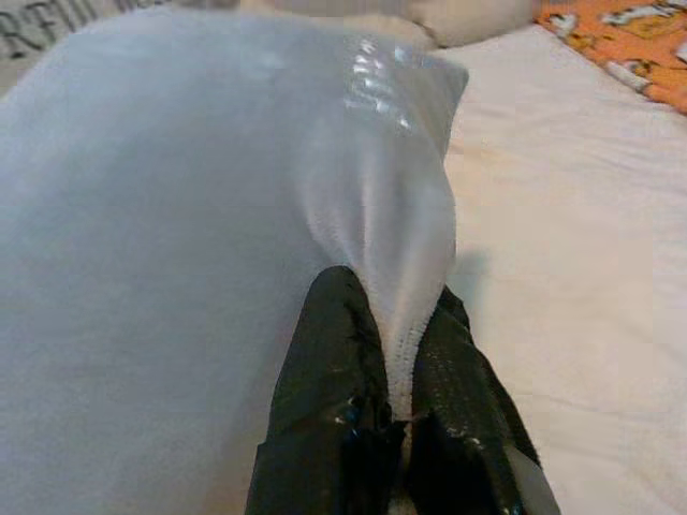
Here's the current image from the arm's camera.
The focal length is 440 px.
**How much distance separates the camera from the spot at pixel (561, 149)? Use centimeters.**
The camera is 53.1 cm from the spot at pixel (561, 149).

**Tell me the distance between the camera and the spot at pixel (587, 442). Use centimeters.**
Around 25.9 cm.

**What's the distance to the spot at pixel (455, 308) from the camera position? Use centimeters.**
Roughly 8.3 cm from the viewpoint.

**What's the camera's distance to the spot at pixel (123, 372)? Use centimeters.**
Its depth is about 8.8 cm.

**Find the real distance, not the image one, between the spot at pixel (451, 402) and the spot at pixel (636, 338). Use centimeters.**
The distance is about 31.3 cm.

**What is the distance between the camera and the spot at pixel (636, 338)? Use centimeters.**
The spot at pixel (636, 338) sits about 30.6 cm away.

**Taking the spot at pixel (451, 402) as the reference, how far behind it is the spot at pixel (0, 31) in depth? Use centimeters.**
Depth difference is 49.4 cm.

